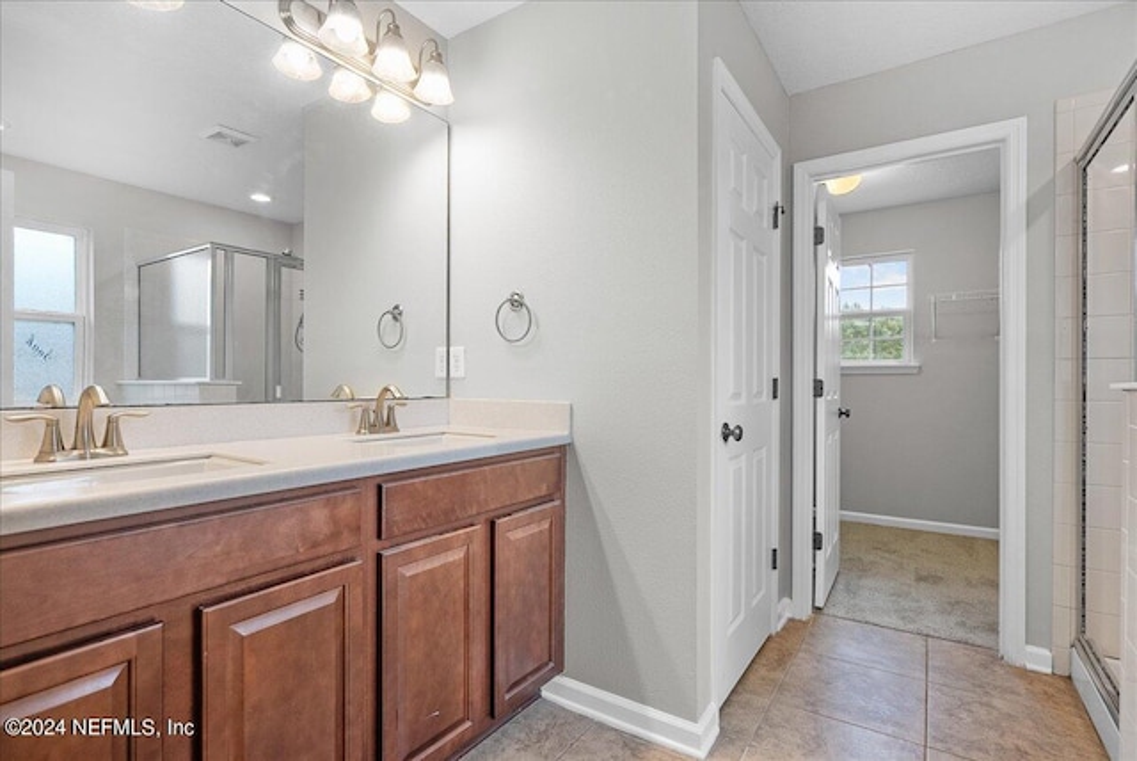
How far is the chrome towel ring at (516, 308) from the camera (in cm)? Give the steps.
Endpoints: (514, 291), (514, 344)
Real span ≈ 18.9 cm
Apparent span = 344 - 291 = 53 px
Focal length ≈ 560 px
Distance from the camera = focal length * real span / apparent span = 560 * 18.9 / 53 = 199.7 cm
